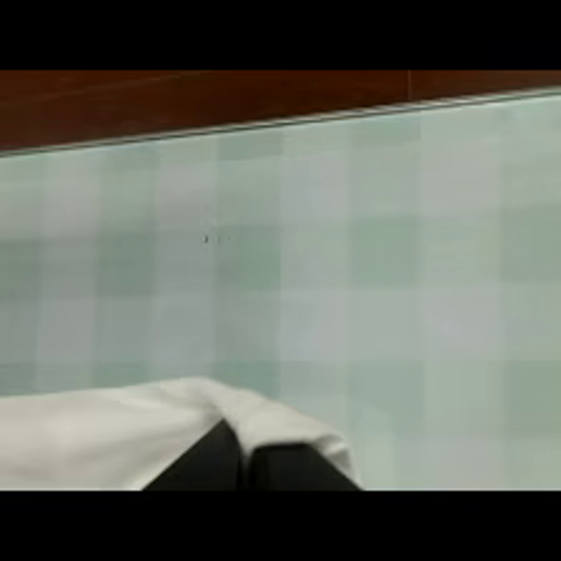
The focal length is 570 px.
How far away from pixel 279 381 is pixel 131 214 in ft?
0.459

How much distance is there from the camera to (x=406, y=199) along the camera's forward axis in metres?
0.313

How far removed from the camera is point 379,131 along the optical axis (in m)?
0.319

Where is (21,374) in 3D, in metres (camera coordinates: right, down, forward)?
(-0.143, 0.040, 0.369)

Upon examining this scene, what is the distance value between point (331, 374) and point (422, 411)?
51 millimetres

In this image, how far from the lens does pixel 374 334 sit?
1.028 feet

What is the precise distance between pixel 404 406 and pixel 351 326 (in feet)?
0.167

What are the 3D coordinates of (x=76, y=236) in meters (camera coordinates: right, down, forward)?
(-0.107, -0.048, 0.368)

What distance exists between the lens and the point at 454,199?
30.6 cm

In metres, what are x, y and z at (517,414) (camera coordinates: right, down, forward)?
(0.138, 0.052, 0.291)

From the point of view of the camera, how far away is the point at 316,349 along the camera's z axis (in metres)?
0.321

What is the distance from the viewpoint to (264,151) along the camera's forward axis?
335 mm

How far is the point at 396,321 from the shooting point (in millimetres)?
311

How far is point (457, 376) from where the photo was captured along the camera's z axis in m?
0.300

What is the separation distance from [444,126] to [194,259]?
0.158 metres

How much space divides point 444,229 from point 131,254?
184mm

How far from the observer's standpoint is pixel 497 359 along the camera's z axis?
0.296 metres

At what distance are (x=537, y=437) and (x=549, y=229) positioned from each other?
105 millimetres
